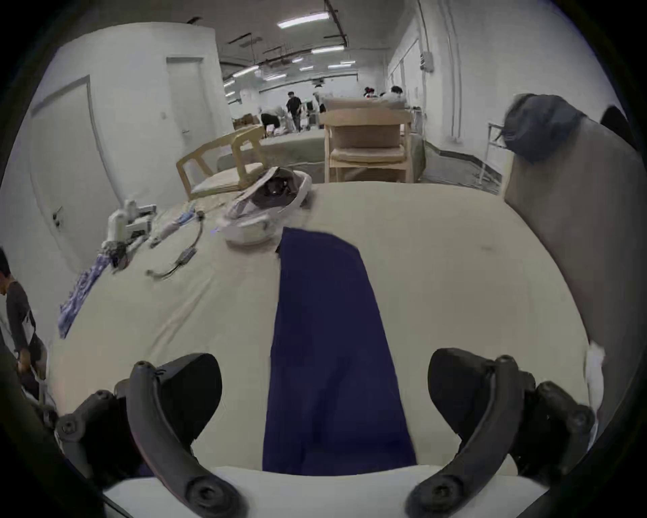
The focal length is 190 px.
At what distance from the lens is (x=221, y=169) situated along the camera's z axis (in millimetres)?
1602

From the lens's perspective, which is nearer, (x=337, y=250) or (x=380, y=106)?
(x=337, y=250)

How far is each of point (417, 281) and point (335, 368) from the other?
0.600ft

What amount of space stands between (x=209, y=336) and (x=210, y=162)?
1966mm

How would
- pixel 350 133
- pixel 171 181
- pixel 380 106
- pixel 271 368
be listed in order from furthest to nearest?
pixel 171 181
pixel 350 133
pixel 380 106
pixel 271 368

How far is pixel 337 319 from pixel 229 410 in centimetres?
18.6

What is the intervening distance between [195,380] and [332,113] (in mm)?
1052

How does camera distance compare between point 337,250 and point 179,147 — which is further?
point 179,147

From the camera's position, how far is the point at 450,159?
237.2 cm

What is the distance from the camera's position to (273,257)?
363 millimetres

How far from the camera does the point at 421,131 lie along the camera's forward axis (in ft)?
8.959

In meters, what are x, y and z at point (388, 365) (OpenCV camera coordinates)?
(0.075, 0.122, 0.194)

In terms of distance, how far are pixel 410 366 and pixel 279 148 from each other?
5.577 feet

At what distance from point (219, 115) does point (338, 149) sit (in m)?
3.079

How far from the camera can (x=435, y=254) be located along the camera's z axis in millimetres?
320

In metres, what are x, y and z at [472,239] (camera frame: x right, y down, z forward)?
(0.326, -0.044, 0.336)

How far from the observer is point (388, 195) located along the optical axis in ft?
1.655

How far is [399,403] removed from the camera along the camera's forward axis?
0.518ft

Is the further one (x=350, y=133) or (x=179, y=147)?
(x=179, y=147)

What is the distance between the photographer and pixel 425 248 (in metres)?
0.334

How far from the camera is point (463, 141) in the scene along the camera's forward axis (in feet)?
7.098

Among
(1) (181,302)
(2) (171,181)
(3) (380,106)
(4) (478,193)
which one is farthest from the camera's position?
(2) (171,181)

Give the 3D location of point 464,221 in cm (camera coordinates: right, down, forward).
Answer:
(34.8, -9.4, 38.6)
